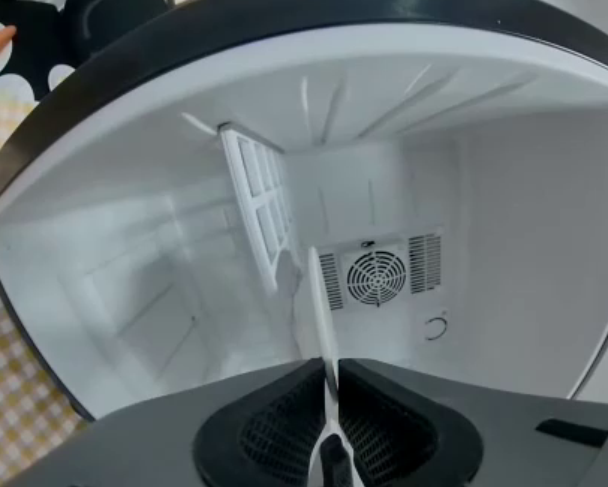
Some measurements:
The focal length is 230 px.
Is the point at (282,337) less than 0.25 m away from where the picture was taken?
Nope

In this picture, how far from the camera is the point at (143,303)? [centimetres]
Its depth is about 21 cm.

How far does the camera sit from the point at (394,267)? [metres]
0.28 m or so.

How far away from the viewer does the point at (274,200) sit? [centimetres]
Somewhere near 15 cm.

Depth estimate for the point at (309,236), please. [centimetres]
Roughly 28 cm.

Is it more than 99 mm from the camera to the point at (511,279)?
Yep

